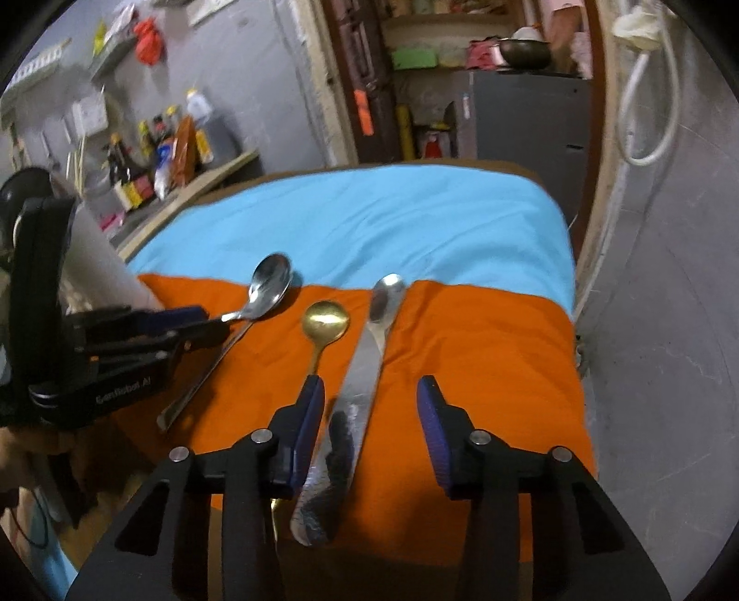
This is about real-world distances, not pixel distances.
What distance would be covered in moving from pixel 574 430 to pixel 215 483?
0.15 meters

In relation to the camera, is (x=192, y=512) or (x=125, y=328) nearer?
(x=192, y=512)

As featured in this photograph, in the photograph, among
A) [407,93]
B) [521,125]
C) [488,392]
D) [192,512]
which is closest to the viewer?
[192,512]

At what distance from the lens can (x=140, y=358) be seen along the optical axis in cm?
11.0

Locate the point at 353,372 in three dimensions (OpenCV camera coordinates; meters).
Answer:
(-0.007, 0.034, 0.148)

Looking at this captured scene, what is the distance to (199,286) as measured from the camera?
227 millimetres

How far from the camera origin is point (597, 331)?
2.472 ft

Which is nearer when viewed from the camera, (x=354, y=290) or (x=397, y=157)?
(x=354, y=290)

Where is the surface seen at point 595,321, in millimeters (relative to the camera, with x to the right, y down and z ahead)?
(819, 45, 773)

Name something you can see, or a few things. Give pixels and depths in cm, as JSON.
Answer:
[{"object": "little gold spoon", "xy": [325, 320], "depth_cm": 17.1}, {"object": "grey cabinet", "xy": [531, 116], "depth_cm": 67.0}, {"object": "flat silver knife", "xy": [358, 383], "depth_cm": 14.4}]

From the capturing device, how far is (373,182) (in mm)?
252

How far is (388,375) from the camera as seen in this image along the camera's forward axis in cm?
14.4

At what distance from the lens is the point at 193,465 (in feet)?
0.20

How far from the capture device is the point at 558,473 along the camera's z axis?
0.05 meters

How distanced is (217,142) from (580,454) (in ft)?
2.79

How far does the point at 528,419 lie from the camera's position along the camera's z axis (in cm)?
11.1

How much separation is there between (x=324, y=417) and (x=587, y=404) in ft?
3.29

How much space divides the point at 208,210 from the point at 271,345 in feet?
0.81
